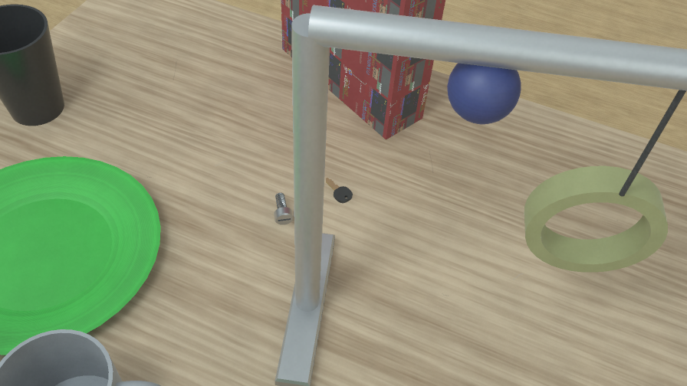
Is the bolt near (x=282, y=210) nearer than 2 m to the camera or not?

yes

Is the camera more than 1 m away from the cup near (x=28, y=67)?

no

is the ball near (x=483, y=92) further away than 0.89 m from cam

no

